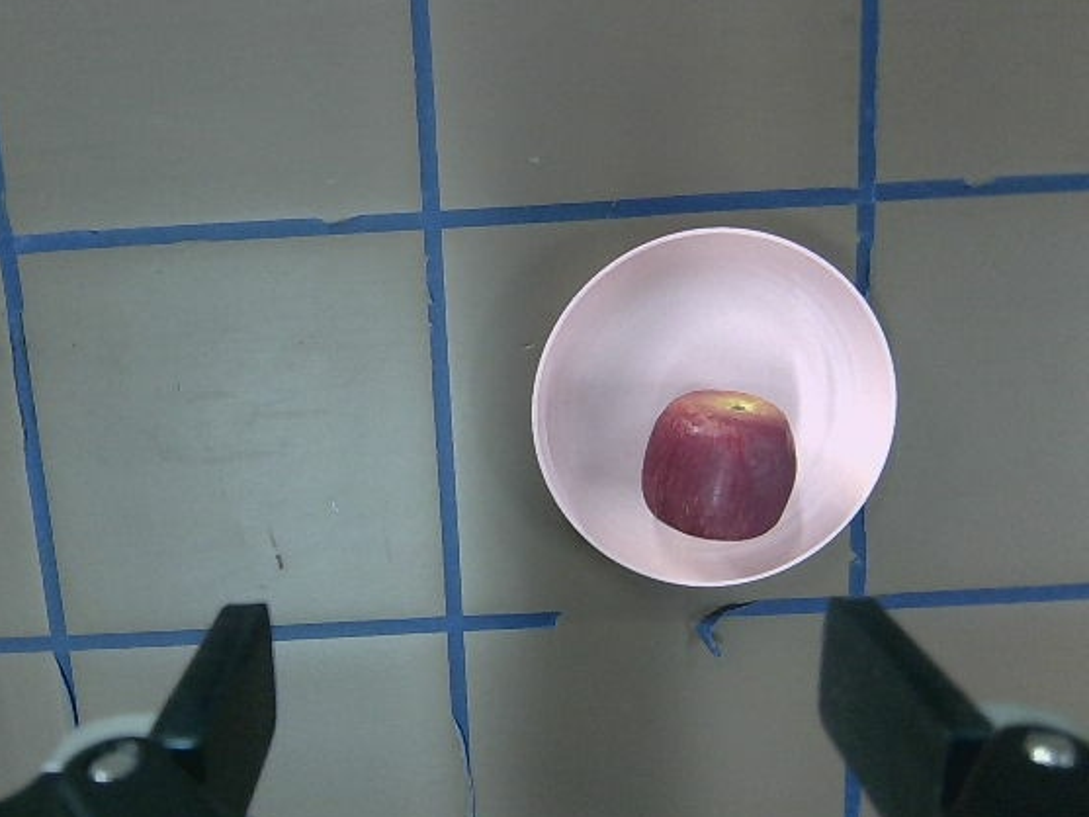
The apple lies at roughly 447 mm from the camera.
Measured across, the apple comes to 75 mm.
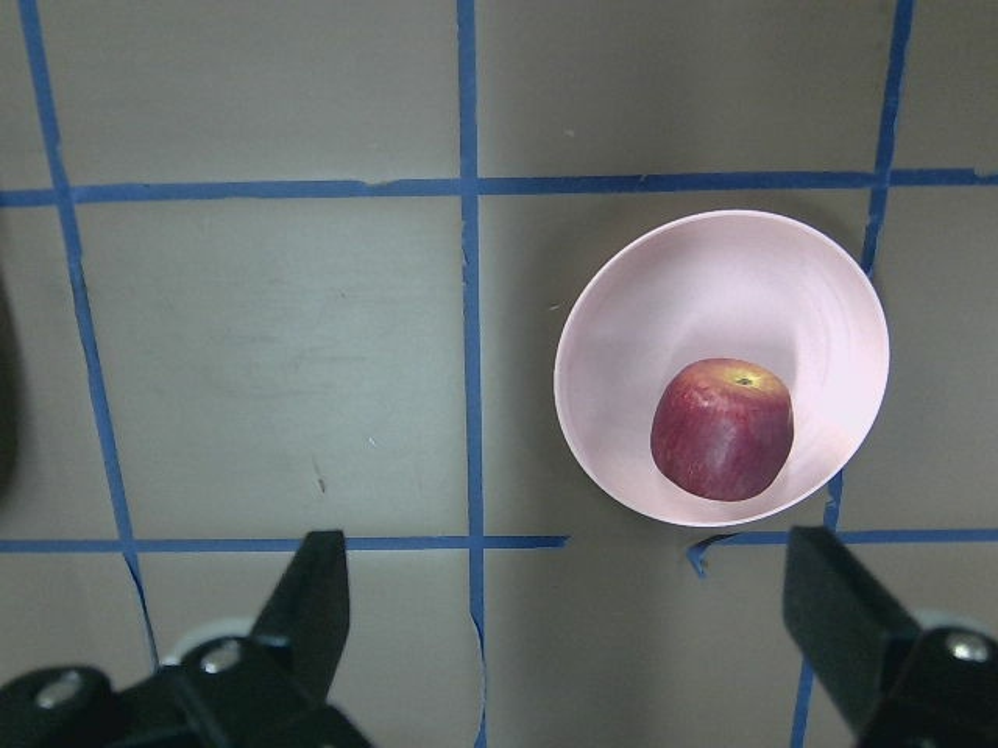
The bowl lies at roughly 437 mm from the camera.
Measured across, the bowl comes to 197 mm.
